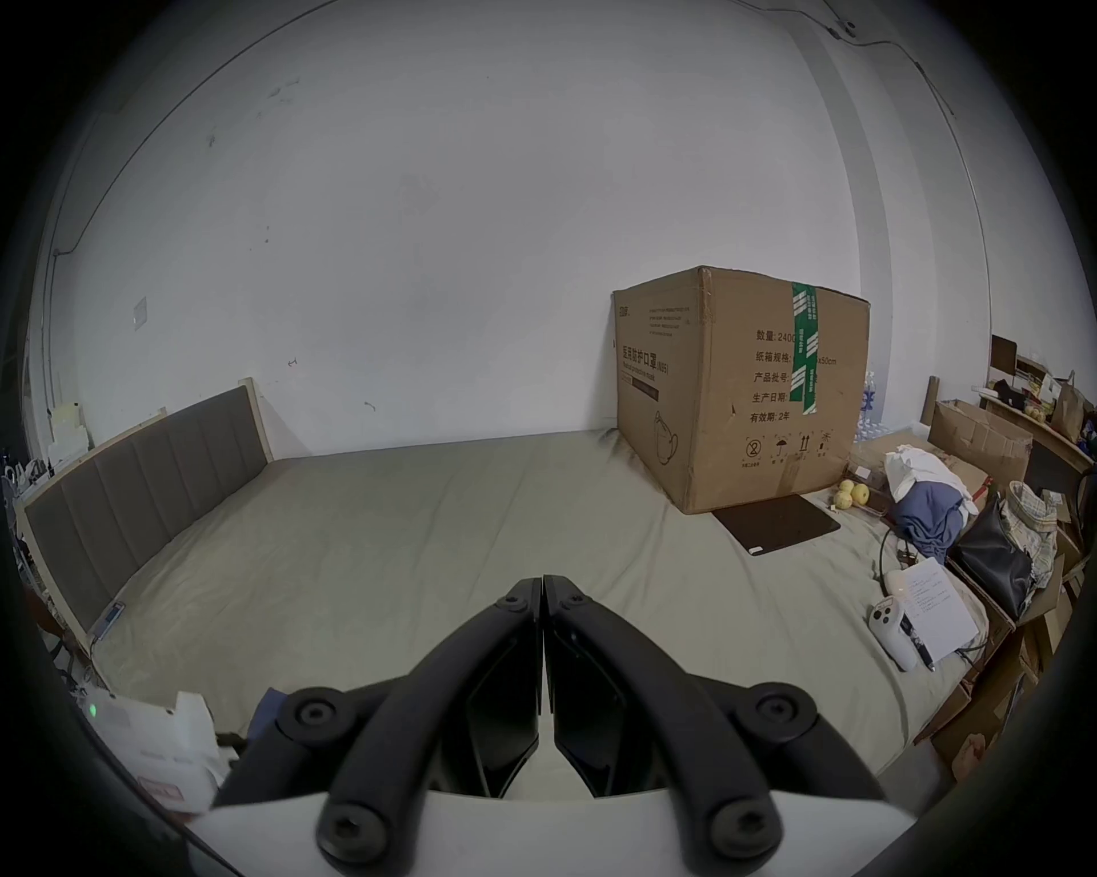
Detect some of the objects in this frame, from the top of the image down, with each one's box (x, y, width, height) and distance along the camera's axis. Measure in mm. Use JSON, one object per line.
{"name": "large cardboard box", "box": [614, 267, 255, 246], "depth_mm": 548}
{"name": "dark flat board", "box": [712, 494, 128, 62], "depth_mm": 559}

